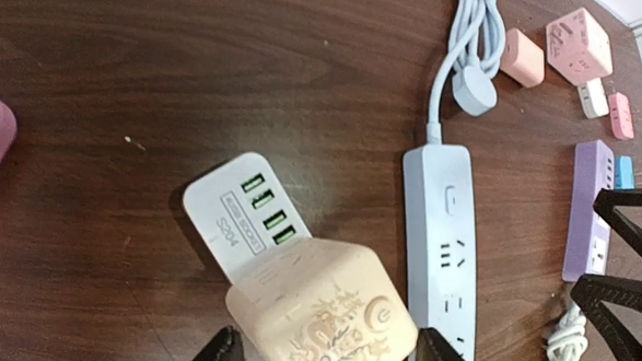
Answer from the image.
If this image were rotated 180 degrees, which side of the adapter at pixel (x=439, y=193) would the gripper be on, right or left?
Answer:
Right.
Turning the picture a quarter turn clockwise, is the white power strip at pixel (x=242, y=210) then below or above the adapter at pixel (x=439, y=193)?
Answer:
Above.
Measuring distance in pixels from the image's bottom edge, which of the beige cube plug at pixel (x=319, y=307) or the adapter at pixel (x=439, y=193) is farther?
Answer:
The adapter.
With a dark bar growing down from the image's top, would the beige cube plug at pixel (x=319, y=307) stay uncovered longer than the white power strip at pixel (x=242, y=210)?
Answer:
Yes.
